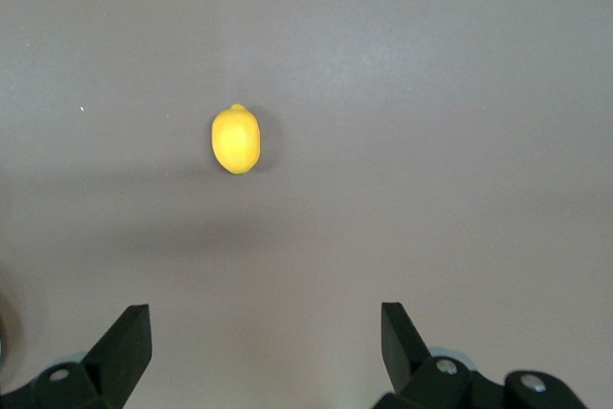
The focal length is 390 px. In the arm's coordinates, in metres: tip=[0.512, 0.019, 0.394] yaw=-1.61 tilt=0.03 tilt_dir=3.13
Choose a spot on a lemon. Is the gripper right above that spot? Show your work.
Lemon: pixel (236, 131)
Spot straight below the gripper: (281, 169)
Error right in the image ≈ -0.055 m
Error up in the image ≈ 0.059 m
Image right, in the arm's axes = (cos(yaw), sin(yaw)) = (cos(-1.61), sin(-1.61)) = (-0.039, -0.999)
Image up, in the arm's axes = (-sin(yaw), cos(yaw)) = (0.999, -0.039)
Move = error right · image right + error up · image up = -0.055 · (-0.039, -0.999) + 0.059 · (0.999, -0.039) = (0.061, 0.053) m
Goal = tip + move = (0.512, 0.019) + (0.061, 0.053) = (0.573, 0.072) m
Length of the move = √(0.061² + 0.053²) = 0.081 m
Lined up (within 0.02 m)? 0.081 ≥ 0.02, so no
